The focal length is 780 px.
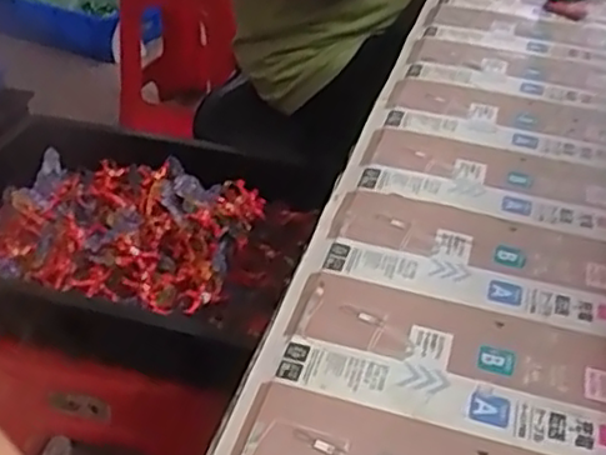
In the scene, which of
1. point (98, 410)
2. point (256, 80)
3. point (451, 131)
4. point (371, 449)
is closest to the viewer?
point (371, 449)

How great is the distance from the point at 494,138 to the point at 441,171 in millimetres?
75

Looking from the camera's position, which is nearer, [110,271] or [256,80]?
[110,271]

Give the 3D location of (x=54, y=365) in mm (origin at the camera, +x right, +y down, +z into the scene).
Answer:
(-247, 137, 765)

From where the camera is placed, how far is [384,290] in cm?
48.2

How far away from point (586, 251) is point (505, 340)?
11.1cm

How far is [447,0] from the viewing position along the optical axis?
0.91 meters

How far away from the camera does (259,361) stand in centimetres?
43.4

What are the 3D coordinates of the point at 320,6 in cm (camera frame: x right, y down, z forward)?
(2.3, -29.3, 103.7)

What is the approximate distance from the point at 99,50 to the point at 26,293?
2.03 meters

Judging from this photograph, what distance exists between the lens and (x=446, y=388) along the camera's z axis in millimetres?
424

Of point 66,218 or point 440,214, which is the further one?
point 66,218

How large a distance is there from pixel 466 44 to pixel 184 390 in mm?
444

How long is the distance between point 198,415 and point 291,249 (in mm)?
214

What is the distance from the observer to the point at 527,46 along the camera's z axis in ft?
2.61

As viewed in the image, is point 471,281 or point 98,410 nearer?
point 471,281

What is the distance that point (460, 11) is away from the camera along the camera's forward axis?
0.89 meters

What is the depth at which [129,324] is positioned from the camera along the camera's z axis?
0.70 meters

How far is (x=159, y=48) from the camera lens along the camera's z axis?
2.07m

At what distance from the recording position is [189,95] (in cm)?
203.3

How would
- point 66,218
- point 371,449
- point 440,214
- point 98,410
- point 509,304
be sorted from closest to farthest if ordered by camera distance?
point 371,449
point 509,304
point 440,214
point 98,410
point 66,218

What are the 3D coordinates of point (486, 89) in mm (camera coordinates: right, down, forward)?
(167, -125, 714)

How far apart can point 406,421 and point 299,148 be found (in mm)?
828
